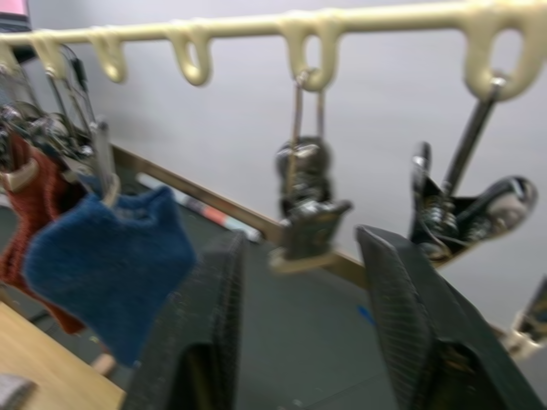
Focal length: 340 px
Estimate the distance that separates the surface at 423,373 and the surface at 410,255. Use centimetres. My estimate is 2.5 centimeters.
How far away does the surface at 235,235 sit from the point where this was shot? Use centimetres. Maybe 9.2 centimeters.
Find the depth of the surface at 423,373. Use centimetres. Roughly 6.3 centimeters.
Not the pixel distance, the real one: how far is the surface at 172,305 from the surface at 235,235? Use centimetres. My estimate is 2.9 centimeters.
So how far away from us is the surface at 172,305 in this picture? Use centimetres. 6.8 centimeters or so.
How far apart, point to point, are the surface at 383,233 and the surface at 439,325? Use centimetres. approx 3.5 centimeters
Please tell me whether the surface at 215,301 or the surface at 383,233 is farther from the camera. Farther: the surface at 383,233
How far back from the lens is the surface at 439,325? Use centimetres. It's roughly 6.1 centimeters from the lens.
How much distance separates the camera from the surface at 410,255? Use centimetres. Maybe 7.7 centimeters.
